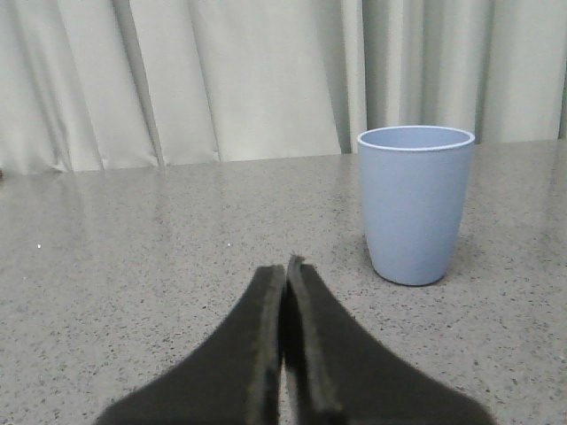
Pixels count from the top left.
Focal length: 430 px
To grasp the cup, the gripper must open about 7 centimetres.
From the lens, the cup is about 27 centimetres away.
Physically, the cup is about 12 centimetres in length.
